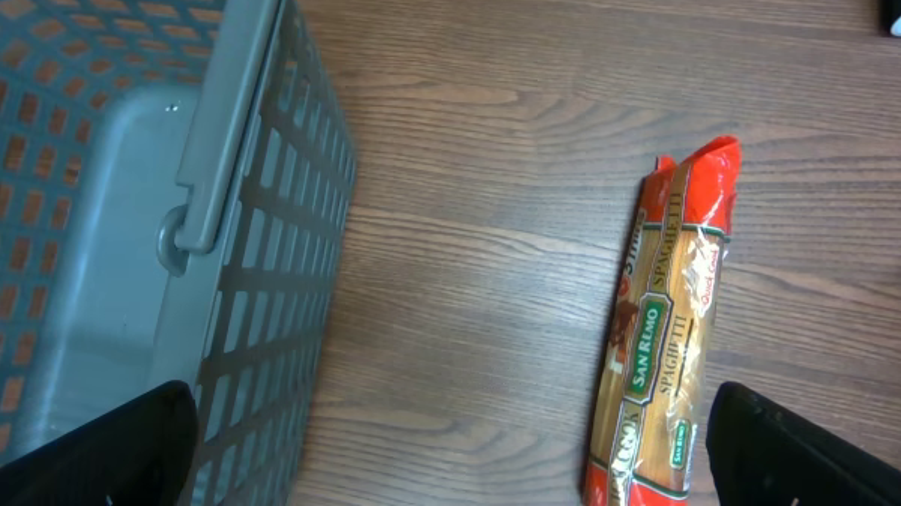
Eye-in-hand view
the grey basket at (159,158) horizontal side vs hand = left
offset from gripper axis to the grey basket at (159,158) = left 10.3 inches and down 2.3 inches
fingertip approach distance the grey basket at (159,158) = 14.1 inches
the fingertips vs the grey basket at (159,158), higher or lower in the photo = lower
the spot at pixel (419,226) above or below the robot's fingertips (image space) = above
